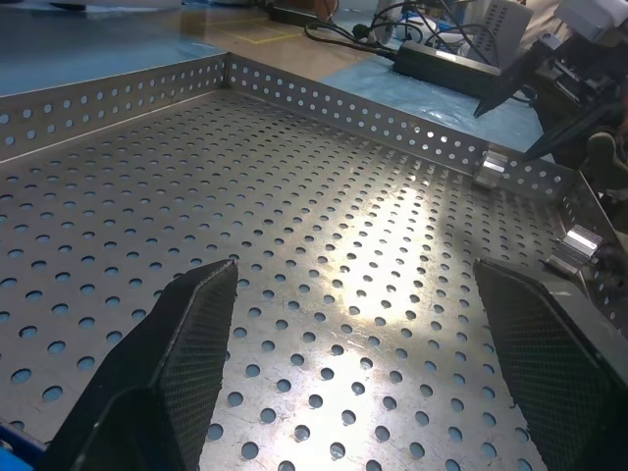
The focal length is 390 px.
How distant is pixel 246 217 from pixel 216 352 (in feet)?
0.572

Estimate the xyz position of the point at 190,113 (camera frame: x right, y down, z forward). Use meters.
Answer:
(-0.121, -0.122, 0.376)

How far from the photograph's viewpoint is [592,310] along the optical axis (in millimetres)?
71

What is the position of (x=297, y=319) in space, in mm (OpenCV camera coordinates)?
(-8, 42, 195)

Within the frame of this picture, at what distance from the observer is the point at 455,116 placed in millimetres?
579

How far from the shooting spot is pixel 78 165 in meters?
0.259

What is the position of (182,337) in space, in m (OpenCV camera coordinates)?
(-0.023, 0.018, 0.067)

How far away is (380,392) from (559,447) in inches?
4.38

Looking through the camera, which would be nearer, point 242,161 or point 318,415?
point 318,415

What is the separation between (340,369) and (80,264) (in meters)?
0.137

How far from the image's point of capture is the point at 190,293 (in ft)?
0.252

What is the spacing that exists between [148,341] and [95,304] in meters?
0.129

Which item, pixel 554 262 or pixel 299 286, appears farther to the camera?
pixel 554 262

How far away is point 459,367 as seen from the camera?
19.4 cm

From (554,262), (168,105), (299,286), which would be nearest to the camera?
(299,286)

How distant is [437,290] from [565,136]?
21.0 cm

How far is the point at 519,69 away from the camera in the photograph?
0.357 metres

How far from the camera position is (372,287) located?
9.05 inches

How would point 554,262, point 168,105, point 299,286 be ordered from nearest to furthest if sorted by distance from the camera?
point 299,286, point 554,262, point 168,105

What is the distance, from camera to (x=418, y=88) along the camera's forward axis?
0.677m

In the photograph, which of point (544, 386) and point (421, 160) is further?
point (421, 160)

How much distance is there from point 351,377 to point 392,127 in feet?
1.022

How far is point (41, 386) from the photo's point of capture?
14.0cm
